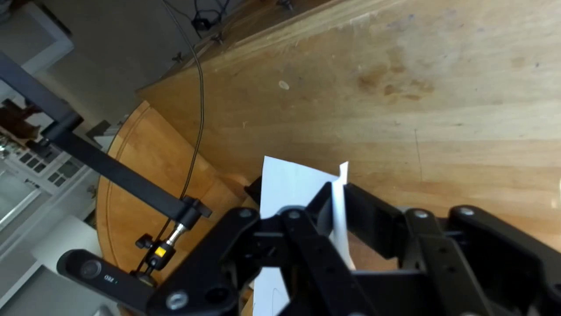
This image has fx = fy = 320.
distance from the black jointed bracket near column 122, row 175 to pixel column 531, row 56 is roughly 18.4 inches
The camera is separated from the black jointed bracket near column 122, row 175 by 17.0 inches.
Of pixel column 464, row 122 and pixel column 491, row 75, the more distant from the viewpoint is pixel column 464, row 122.
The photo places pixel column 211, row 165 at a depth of 36.9 inches.
